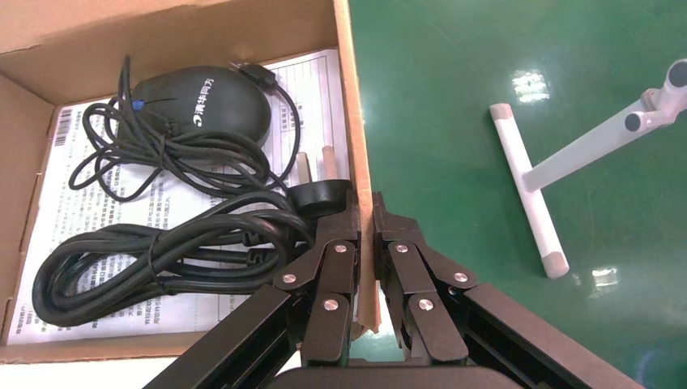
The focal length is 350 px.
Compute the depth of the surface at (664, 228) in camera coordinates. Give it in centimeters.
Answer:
82 cm
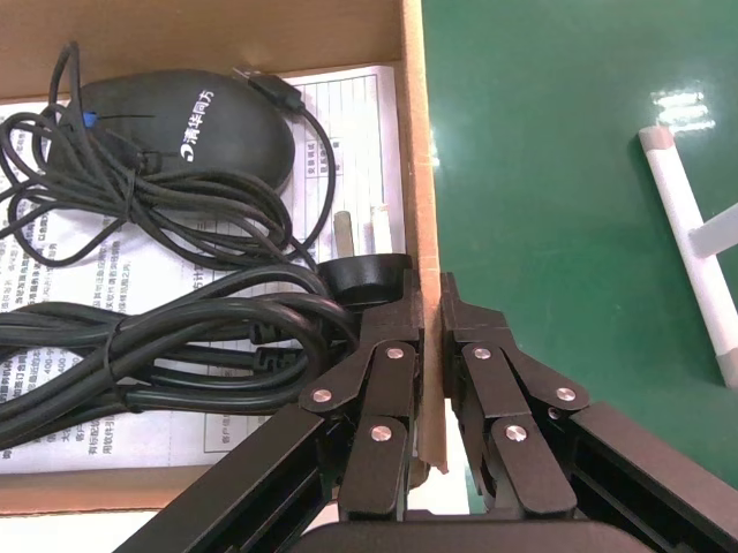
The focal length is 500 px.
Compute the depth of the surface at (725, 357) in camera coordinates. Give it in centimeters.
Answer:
70 cm
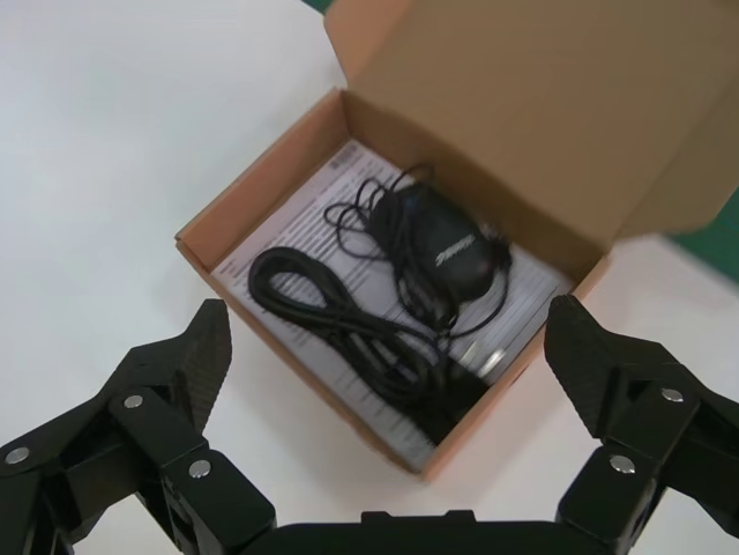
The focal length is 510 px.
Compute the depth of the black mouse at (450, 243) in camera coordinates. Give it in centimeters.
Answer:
34 cm
